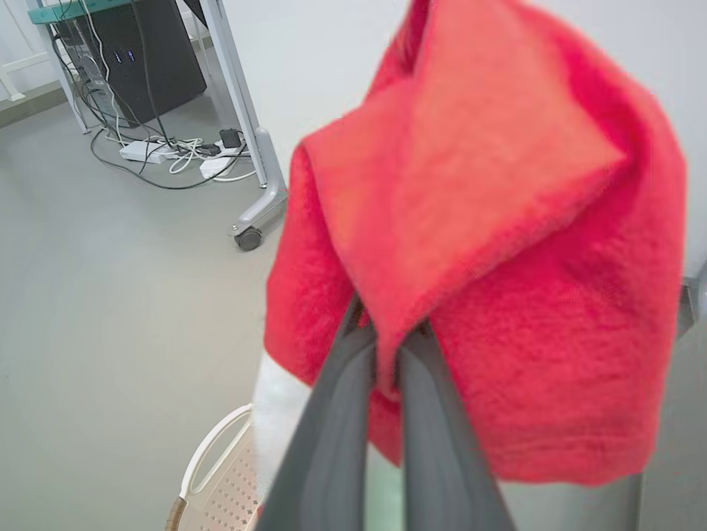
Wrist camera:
Calculate the distance from the spot at (x=178, y=219) to the spot at (x=237, y=291).
A) 40 centimeters B) 132 centimeters C) 73 centimeters D) 237 centimeters
A
distance camera the spot at (x=30, y=118)
A) 115 centimeters B) 210 centimeters C) 384 centimeters
B
Give the depth of the spot at (x=237, y=291) relative to the camera.
A) 82 centimeters B) 130 centimeters
A
Need to know the nearer one: the spot at (x=68, y=262) or the spot at (x=9, y=126).
A) the spot at (x=68, y=262) B) the spot at (x=9, y=126)
A
Along the viewing direction, how far away is the spot at (x=141, y=254)?
A) 189 centimeters B) 98 centimeters
B
What distance separates the spot at (x=141, y=254) from the spot at (x=30, y=118)?
A) 188 centimeters B) 1544 centimeters C) 379 centimeters D) 765 centimeters
A
How far off is the spot at (x=178, y=219) from whoever took this picture?
A) 108 centimeters B) 418 centimeters C) 212 centimeters
A
